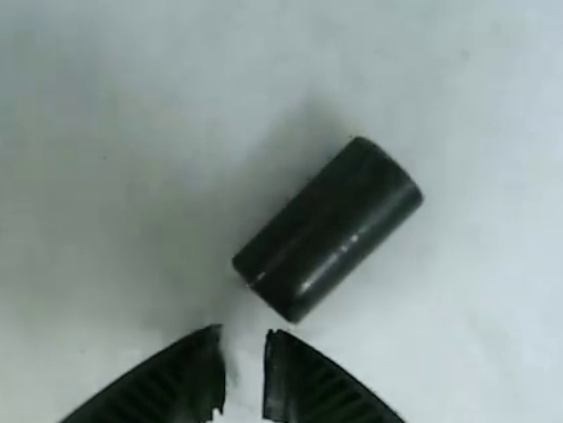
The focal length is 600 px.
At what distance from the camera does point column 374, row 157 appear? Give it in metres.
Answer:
About 0.136 m.
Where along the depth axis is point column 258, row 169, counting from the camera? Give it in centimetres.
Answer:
It's roughly 15.0 cm from the lens.
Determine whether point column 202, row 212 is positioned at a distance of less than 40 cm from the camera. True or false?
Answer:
True
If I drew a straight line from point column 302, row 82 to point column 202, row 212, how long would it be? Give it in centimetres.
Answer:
Roughly 4.0 cm in a straight line.
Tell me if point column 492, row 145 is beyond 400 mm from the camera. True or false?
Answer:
False
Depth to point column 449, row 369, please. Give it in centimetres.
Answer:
It's 16.2 cm away.
